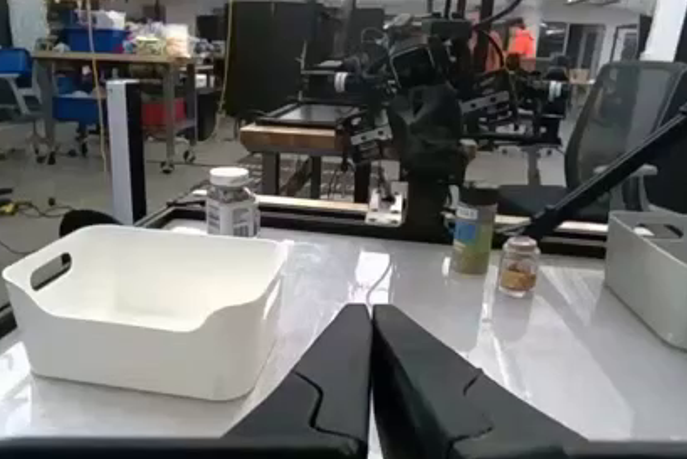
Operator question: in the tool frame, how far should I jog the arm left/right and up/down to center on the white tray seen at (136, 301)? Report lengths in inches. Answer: left 7.3 inches, down 6.8 inches
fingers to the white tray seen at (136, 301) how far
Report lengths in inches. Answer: ~17.2 inches
